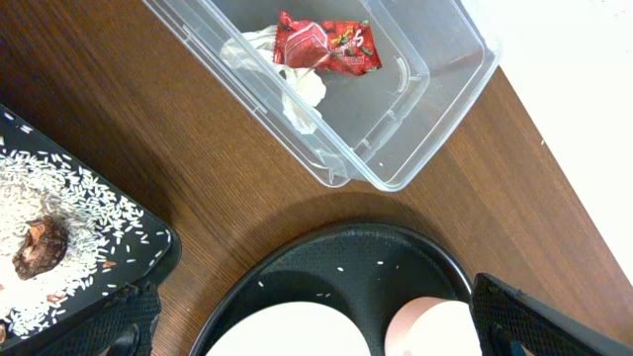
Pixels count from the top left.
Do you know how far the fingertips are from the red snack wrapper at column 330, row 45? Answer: Close to 27.4 centimeters.
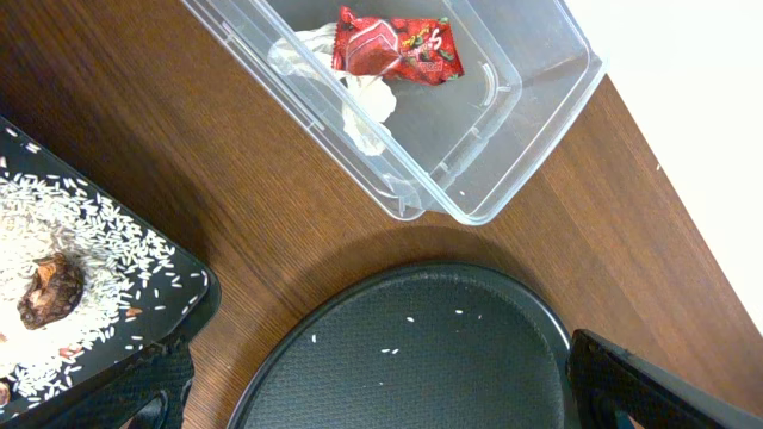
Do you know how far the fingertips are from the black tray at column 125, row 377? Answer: Close to 5.3 centimeters.
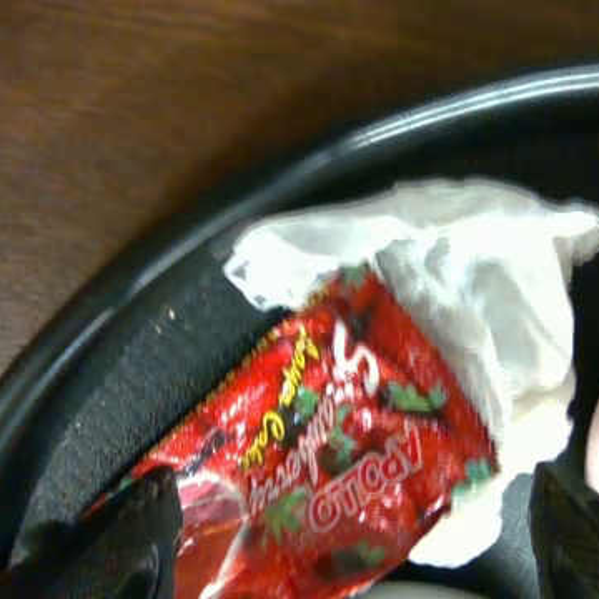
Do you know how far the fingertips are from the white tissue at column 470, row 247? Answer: Close to 5.4 centimeters.
